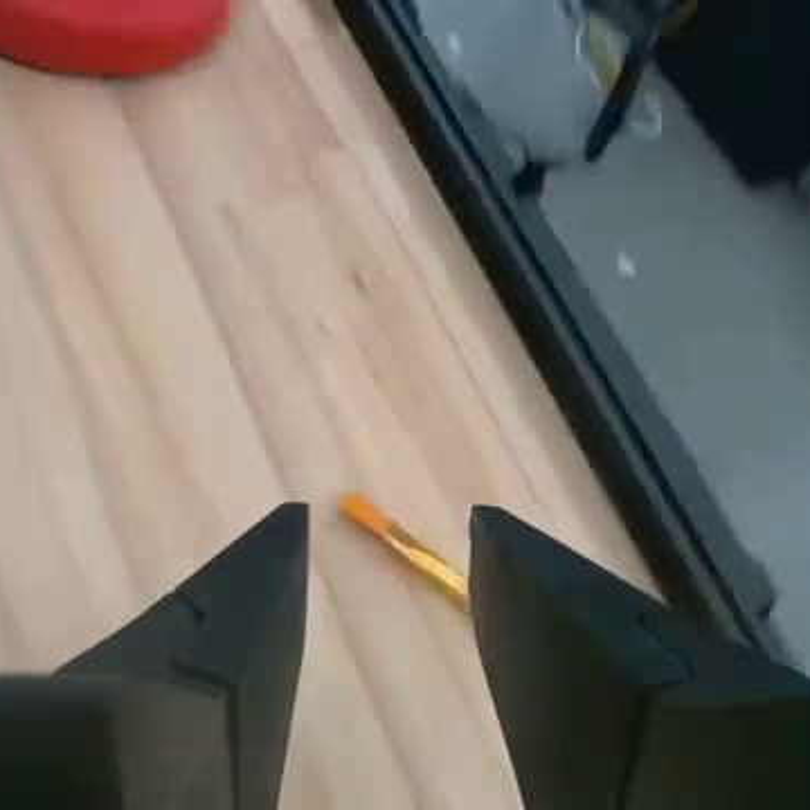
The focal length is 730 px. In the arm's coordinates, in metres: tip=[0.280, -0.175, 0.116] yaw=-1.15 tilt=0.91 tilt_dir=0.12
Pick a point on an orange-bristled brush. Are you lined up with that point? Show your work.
Orange-bristled brush: at (424, 561)
Going straight down, the gripper lands at: (211, 664)
Error right in the image ~ 0.071 m
Error up in the image ~ 0.038 m
Image right, in the arm's axes = (cos(yaw), sin(yaw)) = (cos(-1.15), sin(-1.15)) = (0.408, -0.913)
Image up, in the arm's axes = (-sin(yaw), cos(yaw)) = (0.913, 0.408)
Move = error right * image right + error up * image up = 0.071 * (0.408, -0.913) + 0.038 * (0.913, 0.408) = (0.064, -0.049) m
Target = tip + move = (0.280, -0.175) + (0.064, -0.049) = (0.344, -0.224) m
Distance to move = sqrt(0.064**2 + (-0.049)**2) = 0.081 m
Lined up (within 0.02 m)? 0.081 >= 0.02, so no
